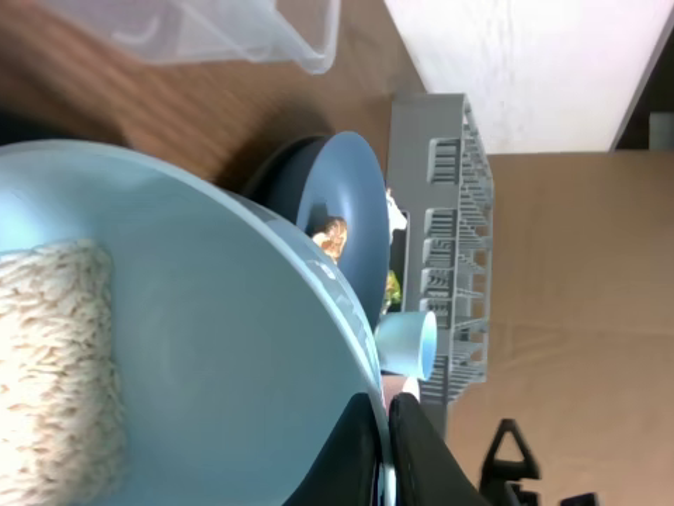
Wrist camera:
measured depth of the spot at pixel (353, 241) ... 465 mm.
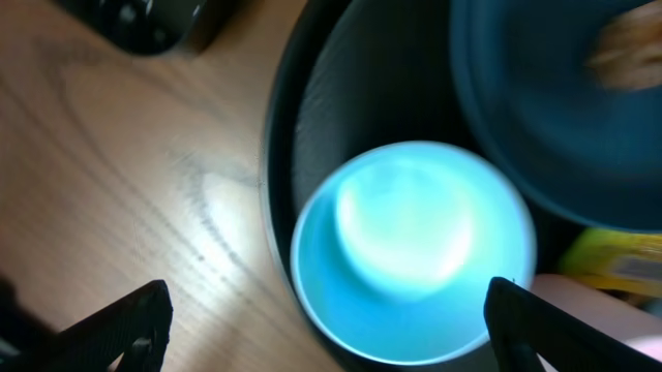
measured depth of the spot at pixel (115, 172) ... 218 mm.
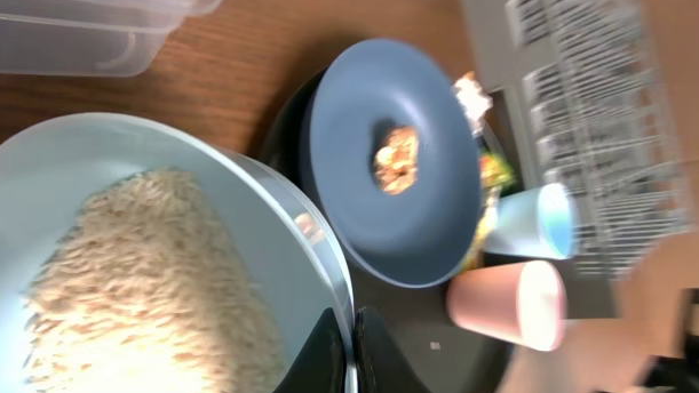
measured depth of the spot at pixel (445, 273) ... 309 mm.
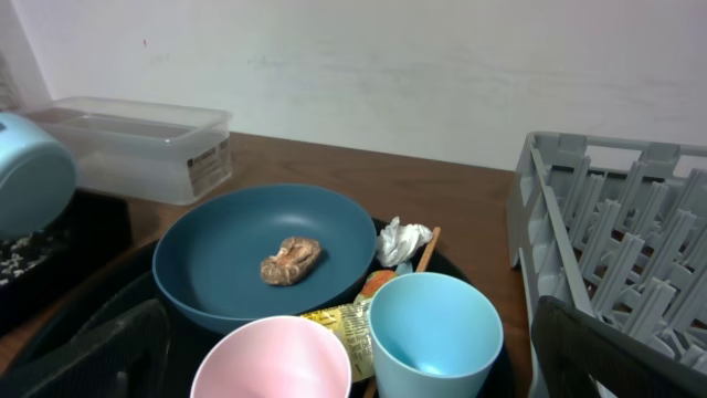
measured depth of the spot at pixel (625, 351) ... 67 mm.
